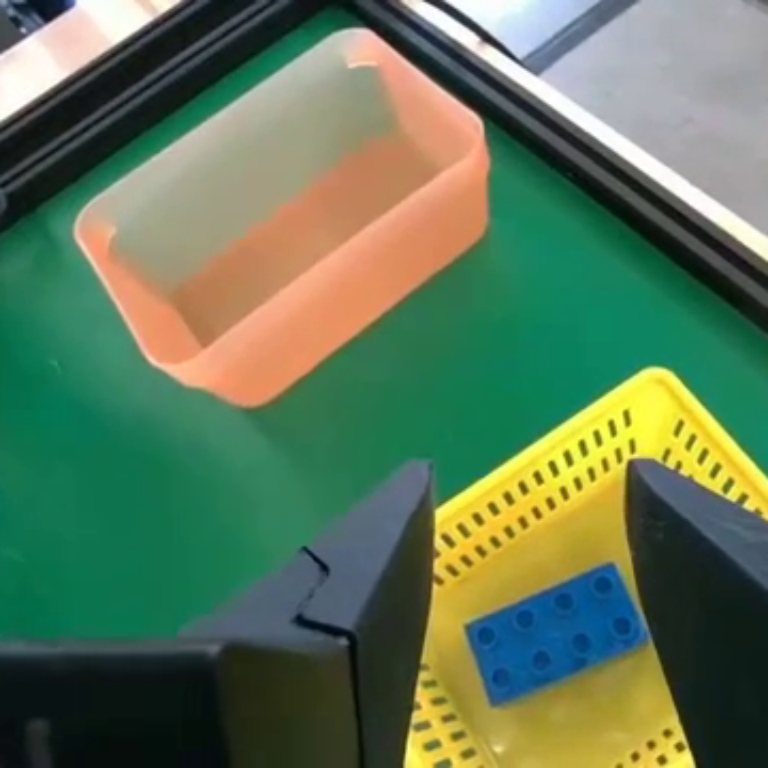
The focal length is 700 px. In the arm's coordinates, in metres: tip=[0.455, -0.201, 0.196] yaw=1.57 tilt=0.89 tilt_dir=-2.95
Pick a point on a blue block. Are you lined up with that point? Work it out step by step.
Blue block: at (553, 628)
Going straight down, the gripper lands at: (613, 659)
Error right in the image ≈ -0.021 m
Error up in the image ≈ 0.012 m
Image right, in the arm's axes = (cos(yaw), sin(yaw)) = (cos(1.57), sin(1.57)) = (0.001, 1.000)
Image up, in the arm's axes = (-sin(yaw), cos(yaw)) = (-1.000, 0.001)
Move = error right · image right + error up · image up = -0.021 · (0.001, 1.000) + 0.012 · (-1.000, 0.001) = (-0.012, -0.021) m
Goal = tip + move = (0.455, -0.201) + (-0.012, -0.021) = (0.443, -0.222) m
Length of the move = √((-0.012)² + (-0.021)²) = 0.024 m
Lined up (within 0.02 m)? 0.024 ≥ 0.02, so no
